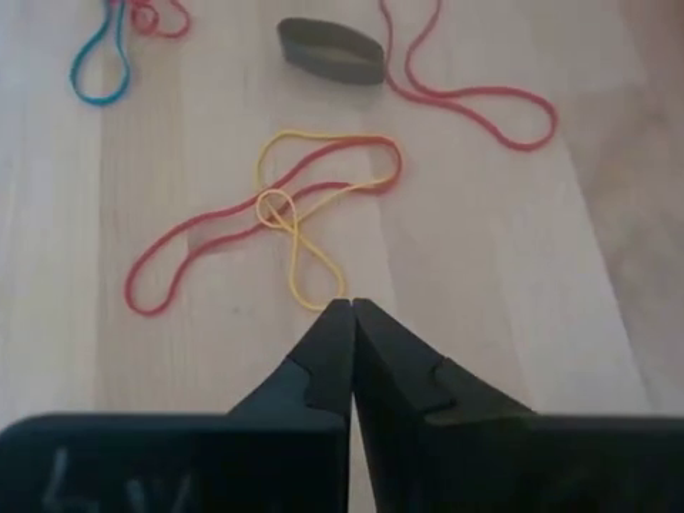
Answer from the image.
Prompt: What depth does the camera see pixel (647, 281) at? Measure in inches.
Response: About 8.3 inches.

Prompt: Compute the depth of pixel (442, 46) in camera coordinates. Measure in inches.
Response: About 9.8 inches.

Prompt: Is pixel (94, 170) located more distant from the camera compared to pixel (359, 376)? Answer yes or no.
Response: Yes.

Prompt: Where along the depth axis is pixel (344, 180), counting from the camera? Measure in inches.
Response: About 9.0 inches.

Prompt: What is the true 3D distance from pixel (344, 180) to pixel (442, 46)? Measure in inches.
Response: About 3.7 inches.

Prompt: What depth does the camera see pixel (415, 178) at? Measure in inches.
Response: About 9.0 inches.

